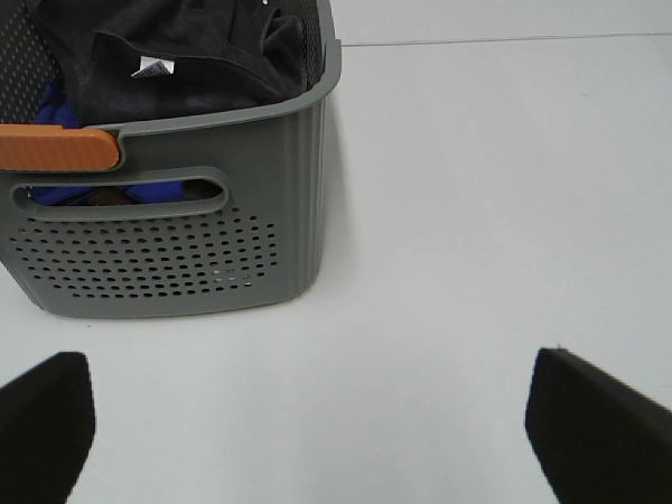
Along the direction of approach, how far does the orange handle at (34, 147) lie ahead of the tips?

17.8 cm.

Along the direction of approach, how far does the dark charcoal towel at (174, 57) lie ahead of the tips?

35.9 cm.

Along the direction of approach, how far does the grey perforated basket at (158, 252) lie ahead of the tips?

23.7 cm.

